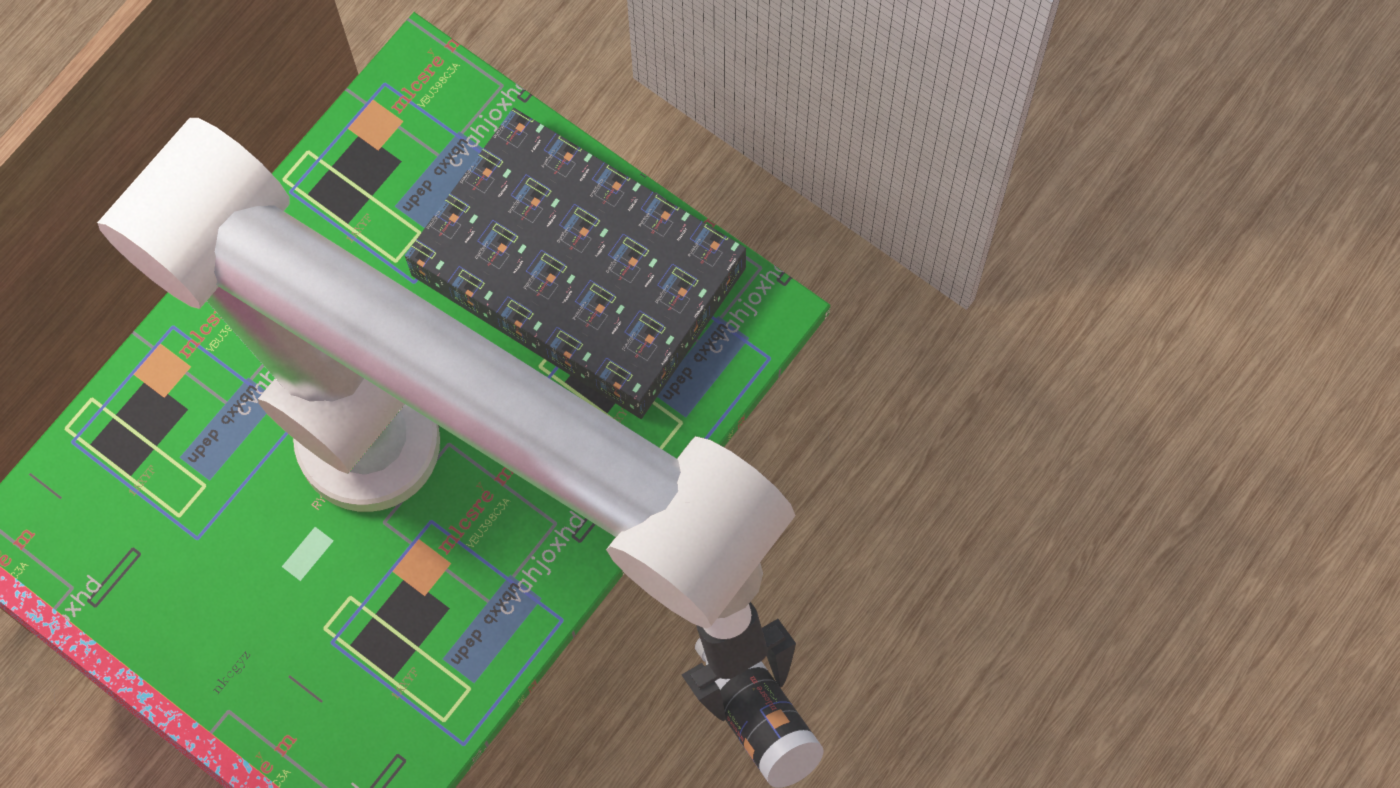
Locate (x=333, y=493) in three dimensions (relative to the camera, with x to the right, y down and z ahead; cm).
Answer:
(-36.1, 9.8, 244.6)

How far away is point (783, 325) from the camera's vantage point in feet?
8.31

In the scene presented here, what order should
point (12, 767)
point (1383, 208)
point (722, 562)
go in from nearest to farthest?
1. point (722, 562)
2. point (12, 767)
3. point (1383, 208)

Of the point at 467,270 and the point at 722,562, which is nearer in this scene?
the point at 722,562

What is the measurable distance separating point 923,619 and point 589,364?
93.2 cm

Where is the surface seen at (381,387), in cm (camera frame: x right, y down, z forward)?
(-26.5, -0.5, 206.6)

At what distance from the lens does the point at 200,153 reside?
2044mm

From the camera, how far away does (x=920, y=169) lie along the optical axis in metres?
3.07

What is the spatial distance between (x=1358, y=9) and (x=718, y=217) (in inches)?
37.58

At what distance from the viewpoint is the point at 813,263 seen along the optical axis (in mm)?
3388

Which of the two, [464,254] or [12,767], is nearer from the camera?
[464,254]

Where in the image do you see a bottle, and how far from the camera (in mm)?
(768,725), 2241 mm

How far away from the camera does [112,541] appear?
2.47 metres

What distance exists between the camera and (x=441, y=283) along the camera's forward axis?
8.218 feet

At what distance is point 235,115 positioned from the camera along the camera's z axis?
2803mm

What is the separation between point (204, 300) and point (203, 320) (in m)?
0.47

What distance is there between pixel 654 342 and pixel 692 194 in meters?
0.98

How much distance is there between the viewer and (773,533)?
2.06m
